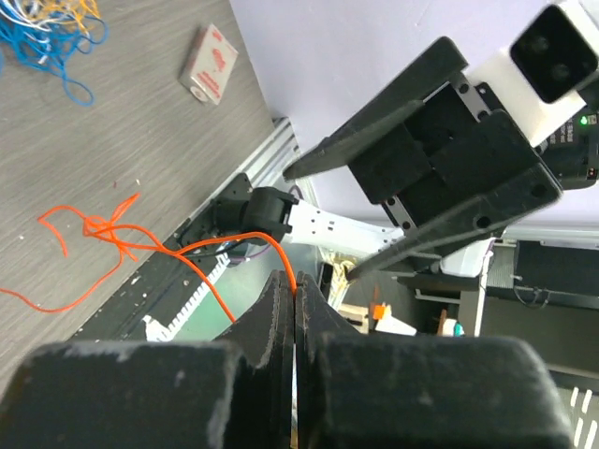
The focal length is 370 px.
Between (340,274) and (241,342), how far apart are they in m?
1.023

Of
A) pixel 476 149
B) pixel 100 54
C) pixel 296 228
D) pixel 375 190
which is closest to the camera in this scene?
pixel 476 149

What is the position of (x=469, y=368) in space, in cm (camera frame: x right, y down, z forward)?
(1.5, 1.3, 3.2)

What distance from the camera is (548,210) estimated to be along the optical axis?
0.730 m

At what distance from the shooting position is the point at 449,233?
0.665 feet

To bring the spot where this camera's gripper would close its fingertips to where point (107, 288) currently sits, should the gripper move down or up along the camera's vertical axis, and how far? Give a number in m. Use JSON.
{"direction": "down", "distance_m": 0.063}

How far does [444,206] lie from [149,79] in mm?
461

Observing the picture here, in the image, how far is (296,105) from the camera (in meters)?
0.807

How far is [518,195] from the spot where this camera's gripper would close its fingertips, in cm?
13.7

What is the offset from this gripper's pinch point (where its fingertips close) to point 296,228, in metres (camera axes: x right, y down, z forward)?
(-0.003, -0.015, 0.416)

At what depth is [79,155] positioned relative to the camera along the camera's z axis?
438mm

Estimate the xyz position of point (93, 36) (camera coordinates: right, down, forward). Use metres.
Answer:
(-0.255, -0.235, 0.447)

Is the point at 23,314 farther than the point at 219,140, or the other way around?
the point at 219,140

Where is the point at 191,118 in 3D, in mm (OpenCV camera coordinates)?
(-176, -174, 589)

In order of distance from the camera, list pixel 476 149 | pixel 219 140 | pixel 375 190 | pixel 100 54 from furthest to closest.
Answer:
pixel 219 140 → pixel 100 54 → pixel 375 190 → pixel 476 149

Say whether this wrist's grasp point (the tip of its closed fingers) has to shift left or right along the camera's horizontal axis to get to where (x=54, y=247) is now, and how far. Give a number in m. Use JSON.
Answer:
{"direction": "left", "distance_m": 0.279}

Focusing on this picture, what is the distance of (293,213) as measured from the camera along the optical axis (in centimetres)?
56.6

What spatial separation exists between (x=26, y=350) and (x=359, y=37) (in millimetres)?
675

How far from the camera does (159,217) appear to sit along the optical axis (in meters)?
0.544

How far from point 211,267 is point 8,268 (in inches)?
11.94

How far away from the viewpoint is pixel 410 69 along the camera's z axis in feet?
0.690

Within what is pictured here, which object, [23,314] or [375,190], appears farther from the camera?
[23,314]

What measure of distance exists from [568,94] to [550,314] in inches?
211.72

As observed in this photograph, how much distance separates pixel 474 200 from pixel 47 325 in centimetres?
45.8

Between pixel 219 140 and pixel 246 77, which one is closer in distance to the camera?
pixel 219 140

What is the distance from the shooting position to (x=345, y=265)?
1.060 metres

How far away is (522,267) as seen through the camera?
880 mm
